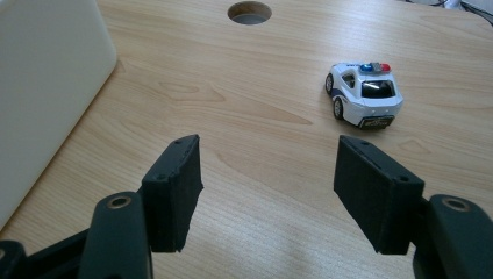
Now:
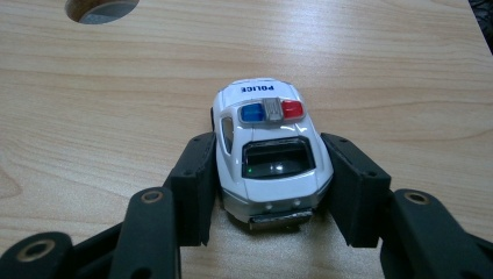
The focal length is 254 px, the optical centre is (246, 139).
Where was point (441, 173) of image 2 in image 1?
[460, 123]
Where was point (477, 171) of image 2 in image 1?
[483, 125]
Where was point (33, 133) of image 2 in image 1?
[224, 75]
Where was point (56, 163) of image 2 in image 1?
[240, 90]
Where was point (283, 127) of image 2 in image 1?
[380, 75]
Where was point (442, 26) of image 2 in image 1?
[474, 51]
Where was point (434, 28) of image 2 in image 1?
[468, 52]
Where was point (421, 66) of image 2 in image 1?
[454, 69]
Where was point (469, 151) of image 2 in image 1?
[479, 115]
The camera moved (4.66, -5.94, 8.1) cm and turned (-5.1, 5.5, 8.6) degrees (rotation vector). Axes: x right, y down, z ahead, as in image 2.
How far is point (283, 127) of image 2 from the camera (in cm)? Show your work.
Same point in image 1: (380, 75)
Lens distortion: small
Without the rotation = (380, 75) rotated by (5.1, -5.5, -8.6) degrees = (341, 36)
Parallax in y = 36 - 127 = -91 px
Pixels from centre = 36 - 139 = -103 px
Depth = (focal length * move down - pixels from centre * move ahead) / parallax = (254 * (-5.94) - (-103) * 8.1) / (-91) = (-1508.76 - (-834.3)) / (-91) = -674.46 / (-91) = 7.4 cm
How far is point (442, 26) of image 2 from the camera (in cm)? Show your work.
Same point in image 1: (474, 51)
Lens distortion: small
Without the rotation = (474, 51) rotated by (5.1, -5.5, -8.6) degrees = (425, 2)
Parallax in y = 2 - 26 = -24 px
Pixels from centre = 2 - 139 = -137 px
Depth = (focal length * move down - pixels from centre * move ahead) / parallax = (254 * (-5.94) - (-137) * 8.1) / (-24) = (-1508.76 - (-1109.7)) / (-24) = -399.06 / (-24) = 16.6 cm
